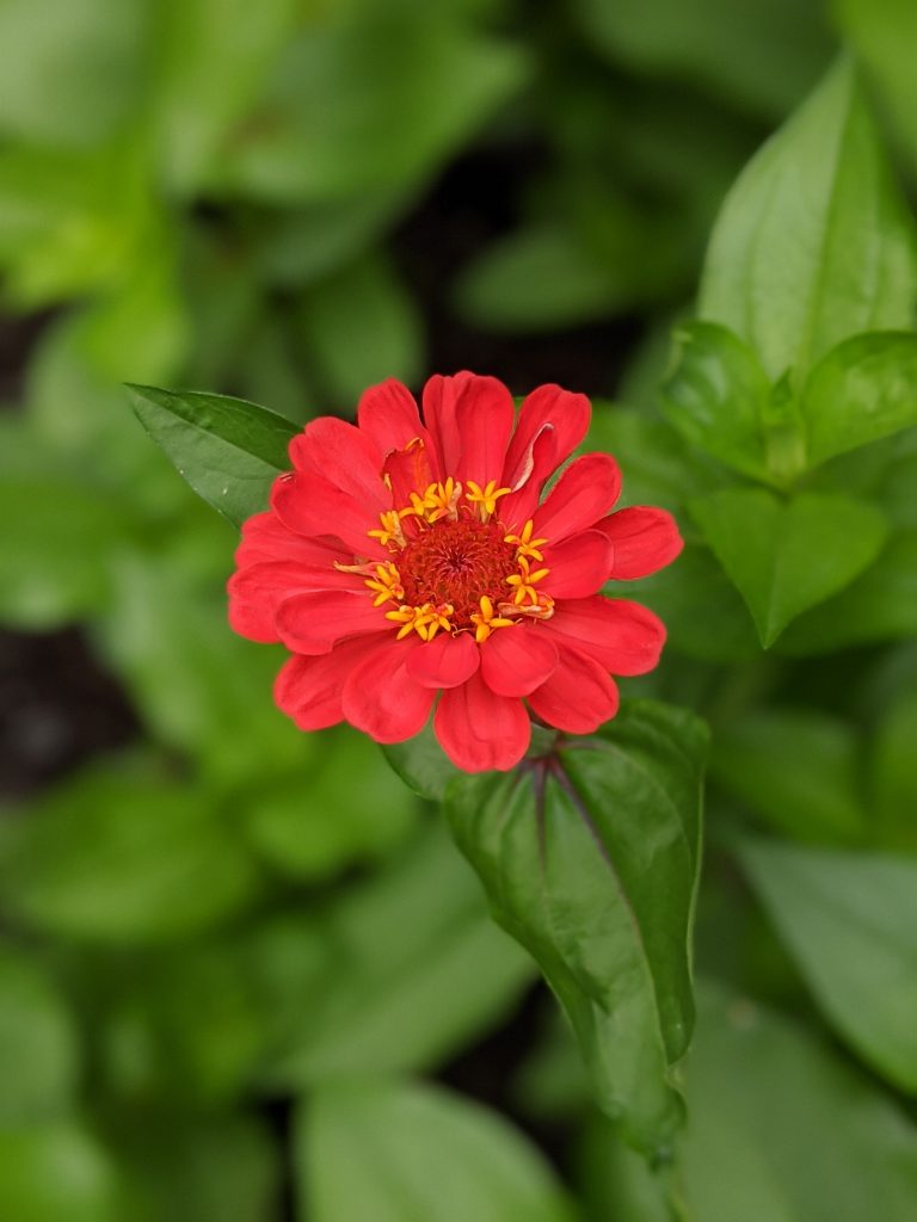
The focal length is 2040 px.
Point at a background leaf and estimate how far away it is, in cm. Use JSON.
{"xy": [788, 548], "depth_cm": 30.3}
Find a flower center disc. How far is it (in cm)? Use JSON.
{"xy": [457, 566], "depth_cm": 28.6}
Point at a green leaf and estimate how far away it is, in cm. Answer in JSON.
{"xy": [604, 893], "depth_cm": 28.1}
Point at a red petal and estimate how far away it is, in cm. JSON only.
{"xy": [288, 580], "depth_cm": 27.7}
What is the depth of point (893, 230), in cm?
32.2
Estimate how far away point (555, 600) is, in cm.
27.9
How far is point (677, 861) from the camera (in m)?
0.278
